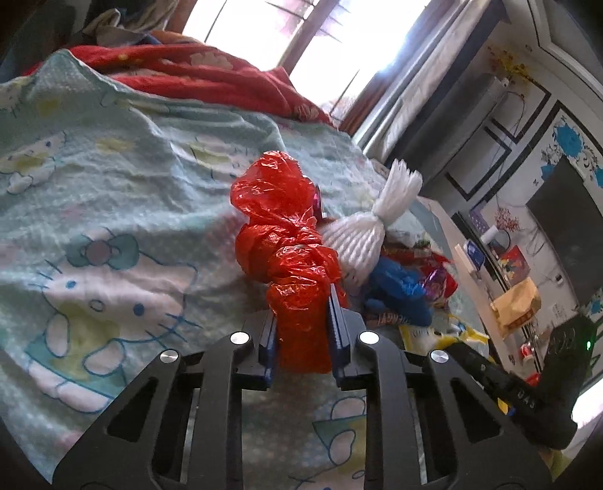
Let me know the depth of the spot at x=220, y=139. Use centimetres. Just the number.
23.9

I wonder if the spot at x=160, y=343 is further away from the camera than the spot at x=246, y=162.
no

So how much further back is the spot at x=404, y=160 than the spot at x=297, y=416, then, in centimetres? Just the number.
201.0

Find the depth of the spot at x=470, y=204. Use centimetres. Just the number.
196.6

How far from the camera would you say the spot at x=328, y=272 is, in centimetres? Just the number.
11.7

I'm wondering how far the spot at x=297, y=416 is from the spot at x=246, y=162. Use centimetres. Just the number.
23.3

